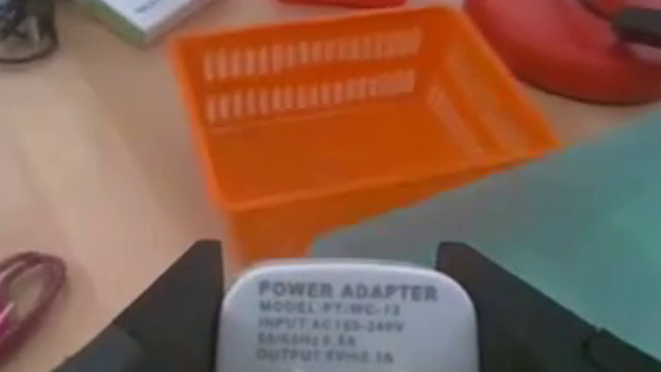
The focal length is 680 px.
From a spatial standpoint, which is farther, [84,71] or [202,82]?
[84,71]

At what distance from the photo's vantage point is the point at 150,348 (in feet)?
0.230

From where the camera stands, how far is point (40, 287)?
0.284m

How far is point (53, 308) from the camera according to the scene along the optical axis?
0.280 meters

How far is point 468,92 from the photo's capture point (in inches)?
14.23

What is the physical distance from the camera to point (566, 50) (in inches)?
16.24

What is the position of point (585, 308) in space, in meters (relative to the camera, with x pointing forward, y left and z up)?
(0.315, -0.114, -0.055)

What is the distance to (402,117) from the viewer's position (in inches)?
15.19

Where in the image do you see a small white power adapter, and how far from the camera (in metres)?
[346,370], 0.080 metres

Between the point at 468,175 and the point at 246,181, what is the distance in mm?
112

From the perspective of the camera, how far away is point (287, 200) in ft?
0.870

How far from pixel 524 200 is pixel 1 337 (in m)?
0.226

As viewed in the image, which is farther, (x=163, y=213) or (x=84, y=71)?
(x=84, y=71)

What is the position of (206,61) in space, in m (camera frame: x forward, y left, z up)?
(0.335, 0.062, 0.062)

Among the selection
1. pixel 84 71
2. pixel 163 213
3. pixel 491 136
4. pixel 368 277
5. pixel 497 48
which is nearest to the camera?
pixel 368 277

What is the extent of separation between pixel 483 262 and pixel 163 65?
1.075 ft

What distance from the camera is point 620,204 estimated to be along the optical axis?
0.359 metres

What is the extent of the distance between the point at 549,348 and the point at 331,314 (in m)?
0.025
